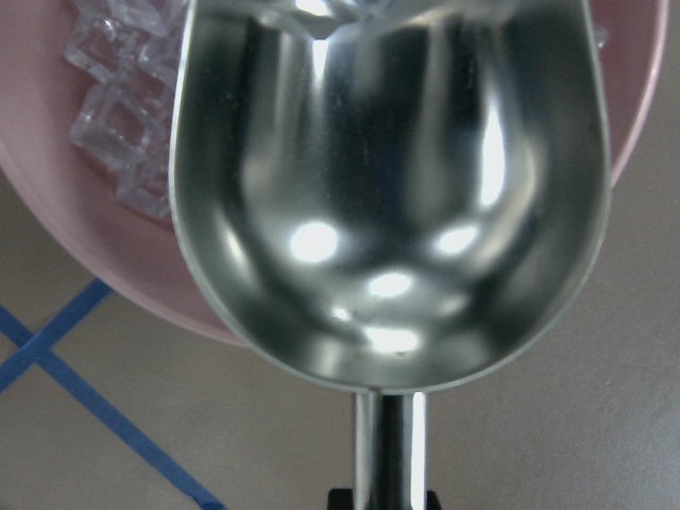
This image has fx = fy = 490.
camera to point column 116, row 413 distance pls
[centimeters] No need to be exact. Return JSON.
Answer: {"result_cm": 25}
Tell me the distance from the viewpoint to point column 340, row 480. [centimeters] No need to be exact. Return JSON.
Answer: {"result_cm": 26}
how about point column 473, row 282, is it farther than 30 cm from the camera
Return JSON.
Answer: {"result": false}
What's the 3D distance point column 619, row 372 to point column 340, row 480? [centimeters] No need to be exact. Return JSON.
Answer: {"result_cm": 16}
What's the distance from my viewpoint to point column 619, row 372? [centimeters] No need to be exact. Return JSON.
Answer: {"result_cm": 27}
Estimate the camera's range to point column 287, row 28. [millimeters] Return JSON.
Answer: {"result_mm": 131}
